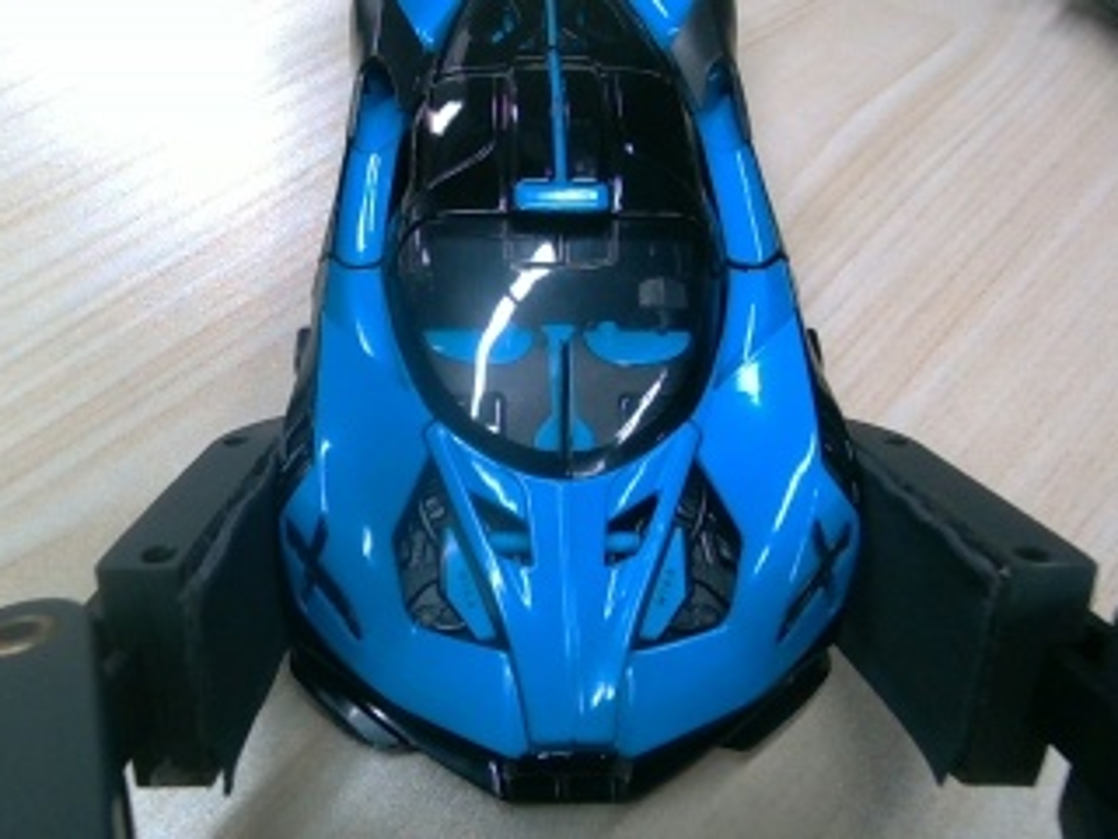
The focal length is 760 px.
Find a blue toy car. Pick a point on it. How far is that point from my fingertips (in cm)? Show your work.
Where the fingertips would meet: at (547, 470), depth ~ 11.4 cm
Blue toy car: at (567, 491), depth ~ 7.9 cm
Ahead = object depth - fingertip depth = 7.9 - 11.4 = -3.5 cm
Right of the fingertips ~ -0.1 cm
Down from the fingertips ~ 0.0 cm
Straight-line distance = sqrt(ahead**2 + right**2 + down**2) = sqrt((-3.5)**2 + (-0.1)**2 + 0.0**2) = 3.5 cm
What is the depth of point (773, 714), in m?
0.078
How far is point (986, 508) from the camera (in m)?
0.069
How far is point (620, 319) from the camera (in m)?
0.086
